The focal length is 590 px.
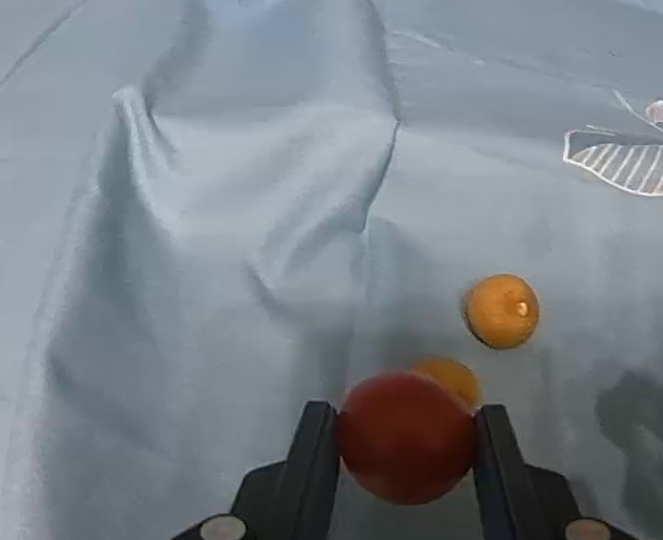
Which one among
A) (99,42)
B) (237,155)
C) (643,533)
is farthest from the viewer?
(99,42)

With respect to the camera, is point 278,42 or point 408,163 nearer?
point 408,163

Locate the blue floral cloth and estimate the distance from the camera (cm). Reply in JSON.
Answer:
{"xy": [183, 186], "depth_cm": 22.5}

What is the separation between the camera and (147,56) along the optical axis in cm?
29.7

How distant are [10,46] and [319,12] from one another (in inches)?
7.65

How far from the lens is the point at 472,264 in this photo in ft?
0.762

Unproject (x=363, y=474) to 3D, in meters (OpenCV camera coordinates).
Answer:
(0.006, 0.041, 0.113)

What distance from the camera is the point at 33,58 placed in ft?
0.967

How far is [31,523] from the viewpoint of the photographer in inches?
5.29

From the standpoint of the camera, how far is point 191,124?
22.9cm

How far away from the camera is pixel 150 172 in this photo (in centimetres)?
22.4

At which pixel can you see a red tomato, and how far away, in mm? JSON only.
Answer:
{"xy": [407, 450], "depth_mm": 109}

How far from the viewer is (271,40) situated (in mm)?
289

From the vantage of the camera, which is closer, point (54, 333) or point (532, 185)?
point (54, 333)

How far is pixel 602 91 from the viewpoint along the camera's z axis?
325 mm

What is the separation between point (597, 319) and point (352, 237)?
10.6cm

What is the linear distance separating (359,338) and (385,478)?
10.0 cm

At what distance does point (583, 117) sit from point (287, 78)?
16.6 centimetres

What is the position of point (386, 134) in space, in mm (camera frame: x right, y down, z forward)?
(22, -56, 235)
